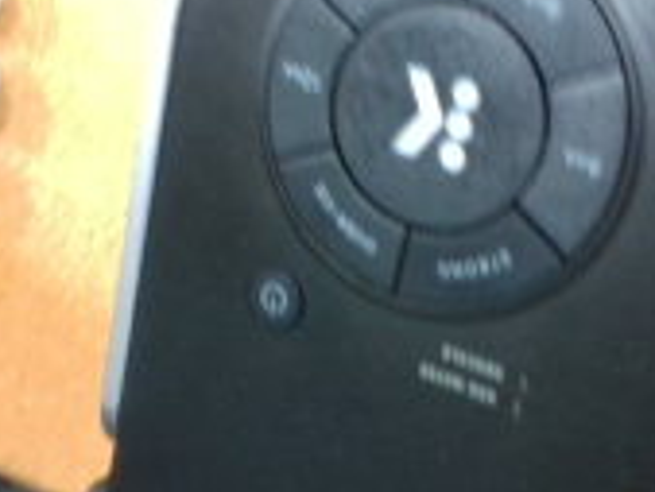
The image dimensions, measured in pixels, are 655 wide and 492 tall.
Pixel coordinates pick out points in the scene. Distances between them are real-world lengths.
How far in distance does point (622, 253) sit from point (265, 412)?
0.078m

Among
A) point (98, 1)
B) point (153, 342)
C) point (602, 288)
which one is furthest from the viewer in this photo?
point (98, 1)

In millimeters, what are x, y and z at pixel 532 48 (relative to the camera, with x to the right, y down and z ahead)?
(34, -32, 193)

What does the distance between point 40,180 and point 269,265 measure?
1.445ft

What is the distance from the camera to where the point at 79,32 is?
61.0 centimetres

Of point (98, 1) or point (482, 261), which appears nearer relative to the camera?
point (482, 261)

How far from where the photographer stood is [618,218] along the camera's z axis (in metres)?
0.194

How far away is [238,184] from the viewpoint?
0.224 metres

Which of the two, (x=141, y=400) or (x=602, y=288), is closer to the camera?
(x=602, y=288)

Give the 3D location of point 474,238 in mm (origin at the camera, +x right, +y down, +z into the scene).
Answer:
(26, -1, 205)

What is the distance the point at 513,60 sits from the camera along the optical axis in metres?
0.195

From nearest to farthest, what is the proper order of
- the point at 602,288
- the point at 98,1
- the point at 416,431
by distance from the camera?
the point at 602,288, the point at 416,431, the point at 98,1

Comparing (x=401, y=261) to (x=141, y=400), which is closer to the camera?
(x=401, y=261)

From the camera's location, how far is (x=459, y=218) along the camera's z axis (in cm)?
20.5

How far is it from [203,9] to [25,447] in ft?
1.676

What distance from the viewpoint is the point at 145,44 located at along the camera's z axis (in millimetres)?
593

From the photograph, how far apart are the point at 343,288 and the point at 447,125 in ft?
0.123

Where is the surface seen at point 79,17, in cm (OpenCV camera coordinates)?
(-12.7, -11.7, 60.8)

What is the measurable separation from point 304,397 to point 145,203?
1.96 inches

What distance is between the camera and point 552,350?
0.204 m

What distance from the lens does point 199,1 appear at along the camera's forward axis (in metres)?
0.220

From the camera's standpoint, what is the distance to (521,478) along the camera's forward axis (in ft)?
0.693
